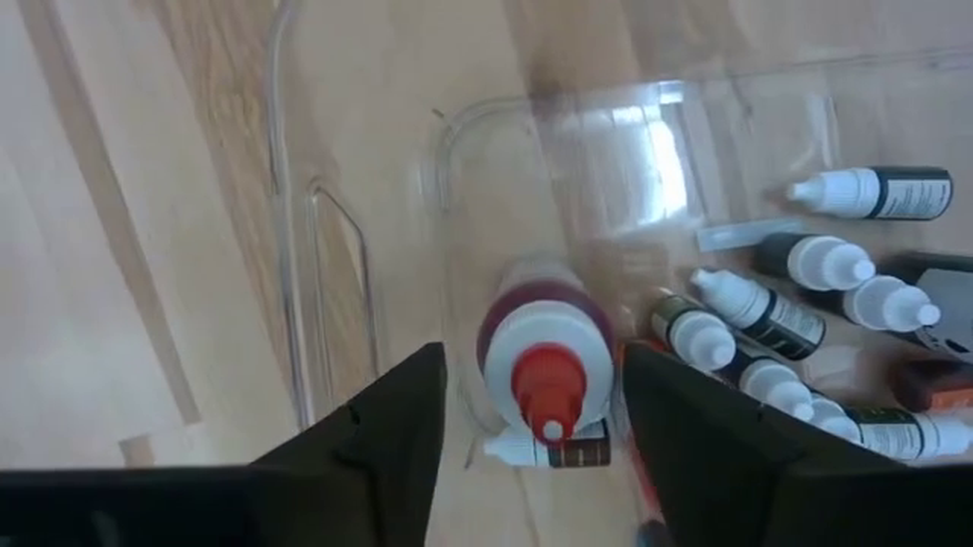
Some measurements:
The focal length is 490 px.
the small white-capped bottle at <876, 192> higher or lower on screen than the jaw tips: Higher
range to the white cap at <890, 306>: 15 centimeters
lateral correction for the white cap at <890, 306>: Right
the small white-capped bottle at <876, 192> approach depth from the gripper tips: 7 centimeters
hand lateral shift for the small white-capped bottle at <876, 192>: Right: 12 centimeters
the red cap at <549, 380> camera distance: 9 centimeters
